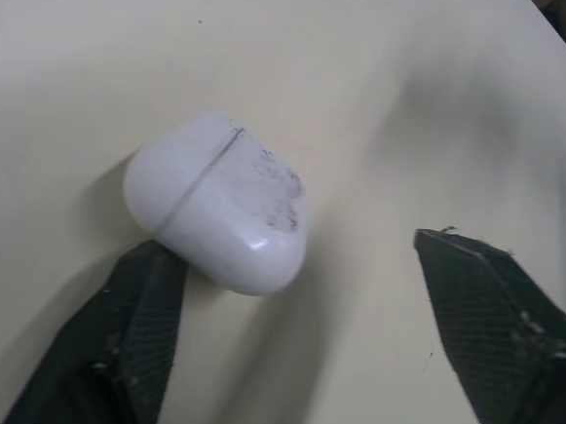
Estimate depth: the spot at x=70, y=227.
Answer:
It's about 3 inches away.
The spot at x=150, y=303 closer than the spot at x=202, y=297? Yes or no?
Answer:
Yes
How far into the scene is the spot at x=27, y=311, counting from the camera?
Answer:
It's 3 inches away.
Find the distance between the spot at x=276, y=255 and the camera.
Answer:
The spot at x=276, y=255 sits about 3 inches away.
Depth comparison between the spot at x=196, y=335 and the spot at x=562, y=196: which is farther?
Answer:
Farther: the spot at x=562, y=196
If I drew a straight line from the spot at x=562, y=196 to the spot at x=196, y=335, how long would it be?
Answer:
11 inches
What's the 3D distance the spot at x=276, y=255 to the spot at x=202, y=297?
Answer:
That's roughly 1 inch.
